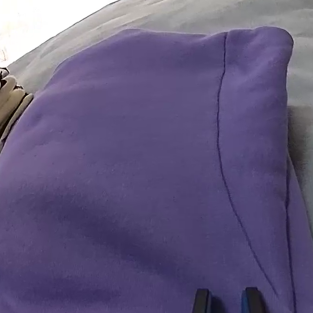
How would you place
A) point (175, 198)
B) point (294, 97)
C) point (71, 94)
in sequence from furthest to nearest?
1. point (294, 97)
2. point (71, 94)
3. point (175, 198)

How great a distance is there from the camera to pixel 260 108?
0.501 feet

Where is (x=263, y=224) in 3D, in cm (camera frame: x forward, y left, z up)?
(11.4, -4.4, -2.8)

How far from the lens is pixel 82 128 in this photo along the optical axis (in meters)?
0.172

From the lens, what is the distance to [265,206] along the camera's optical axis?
0.119 m

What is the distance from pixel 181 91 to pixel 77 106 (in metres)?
0.068

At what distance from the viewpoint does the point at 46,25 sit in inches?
48.66

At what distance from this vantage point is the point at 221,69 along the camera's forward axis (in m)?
0.183

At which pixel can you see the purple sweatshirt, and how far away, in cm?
(139, 188), 13.7 cm

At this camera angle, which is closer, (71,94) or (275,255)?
(275,255)

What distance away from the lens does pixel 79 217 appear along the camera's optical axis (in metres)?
0.133

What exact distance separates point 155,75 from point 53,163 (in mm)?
85

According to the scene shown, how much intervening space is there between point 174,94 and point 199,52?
43 millimetres

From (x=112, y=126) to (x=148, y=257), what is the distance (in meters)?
0.080

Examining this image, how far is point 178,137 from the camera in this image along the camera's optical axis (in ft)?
0.505

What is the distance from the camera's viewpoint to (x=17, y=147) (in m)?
0.188

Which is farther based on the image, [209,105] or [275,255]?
[209,105]

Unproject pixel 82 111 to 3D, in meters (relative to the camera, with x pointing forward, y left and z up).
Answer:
(0.182, 0.047, 0.030)
